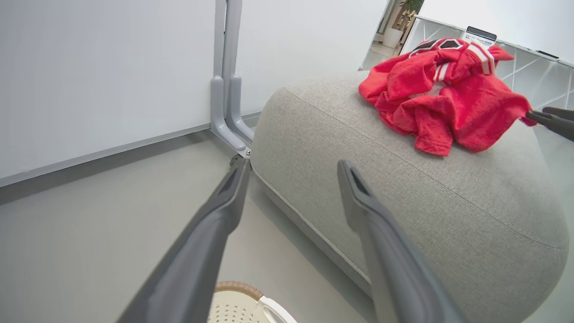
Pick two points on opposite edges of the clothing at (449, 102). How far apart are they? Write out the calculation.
Physical size ≈ 19.1 cm
Edge pixels: (421, 44), (474, 152)
Size in pixels = √((474 - 421)² + (152 - 44)²) = 120 px
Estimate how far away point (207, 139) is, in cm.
76.9
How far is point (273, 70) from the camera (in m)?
0.813
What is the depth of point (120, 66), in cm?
46.0
